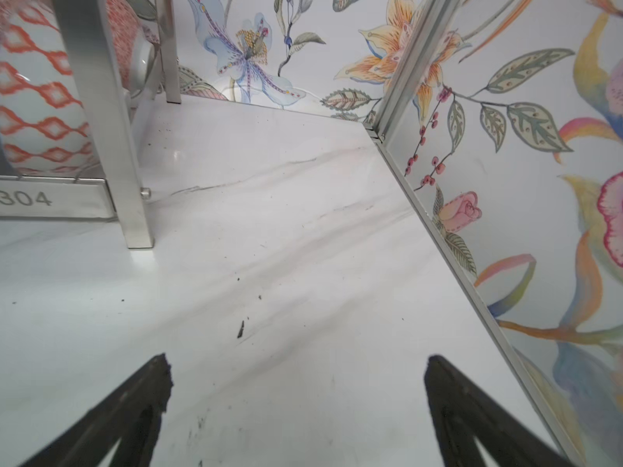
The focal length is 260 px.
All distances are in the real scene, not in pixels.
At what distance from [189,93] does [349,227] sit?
37.9cm

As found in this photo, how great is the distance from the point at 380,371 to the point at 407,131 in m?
0.431

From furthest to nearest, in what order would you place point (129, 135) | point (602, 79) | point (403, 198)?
point (403, 198)
point (602, 79)
point (129, 135)

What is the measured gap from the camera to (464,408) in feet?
0.261

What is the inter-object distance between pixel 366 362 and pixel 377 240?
0.134 m

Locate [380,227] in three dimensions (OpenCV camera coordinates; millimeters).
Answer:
(84, -8, 330)

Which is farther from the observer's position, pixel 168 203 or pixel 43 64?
pixel 168 203

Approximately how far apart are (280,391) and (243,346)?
3.9 centimetres

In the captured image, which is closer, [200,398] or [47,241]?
[200,398]

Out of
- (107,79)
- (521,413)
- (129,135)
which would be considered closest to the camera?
(107,79)

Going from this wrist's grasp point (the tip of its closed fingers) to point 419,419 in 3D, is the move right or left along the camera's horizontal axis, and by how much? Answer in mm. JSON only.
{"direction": "right", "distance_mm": 87}

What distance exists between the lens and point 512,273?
332mm

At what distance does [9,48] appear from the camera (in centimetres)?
13.7

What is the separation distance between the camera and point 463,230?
39.6 centimetres

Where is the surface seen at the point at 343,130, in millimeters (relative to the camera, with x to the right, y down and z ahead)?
(56, -175, 469)

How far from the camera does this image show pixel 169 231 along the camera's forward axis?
0.242m

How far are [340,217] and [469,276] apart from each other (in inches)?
8.30

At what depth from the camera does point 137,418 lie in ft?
0.249

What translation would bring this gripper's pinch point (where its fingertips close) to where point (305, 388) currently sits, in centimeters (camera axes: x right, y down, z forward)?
(0.2, 5.9, 9.9)

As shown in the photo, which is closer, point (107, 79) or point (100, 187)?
point (107, 79)

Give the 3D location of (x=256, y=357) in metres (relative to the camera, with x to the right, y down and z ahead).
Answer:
(-0.042, 0.087, 0.197)

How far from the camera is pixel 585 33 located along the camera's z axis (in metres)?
0.268

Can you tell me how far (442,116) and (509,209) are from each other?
7.12 inches

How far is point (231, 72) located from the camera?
451mm

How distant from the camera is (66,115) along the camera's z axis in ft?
0.529

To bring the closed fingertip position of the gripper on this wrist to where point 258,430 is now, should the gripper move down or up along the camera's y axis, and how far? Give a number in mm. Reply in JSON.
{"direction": "down", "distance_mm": 73}

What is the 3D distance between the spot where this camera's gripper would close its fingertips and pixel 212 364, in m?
0.116
